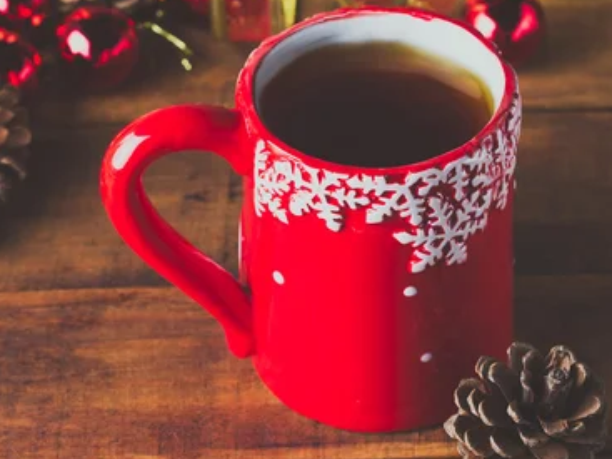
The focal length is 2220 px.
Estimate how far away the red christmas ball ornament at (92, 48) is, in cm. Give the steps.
Edge pixels: (97, 6), (97, 89)
Actual size: about 3.2 cm
Size in pixels = 89 - 6 = 83 px
Distance = focal length * actual size / size in pixels = 2220 * 3.2 / 83 = 85.6 cm
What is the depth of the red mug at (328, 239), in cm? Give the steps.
Edge pixels: (99, 191), (515, 191)
Actual size: about 12.9 cm
Size in pixels = 515 - 99 = 416 px
Distance = focal length * actual size / size in pixels = 2220 * 12.9 / 416 = 68.8 cm
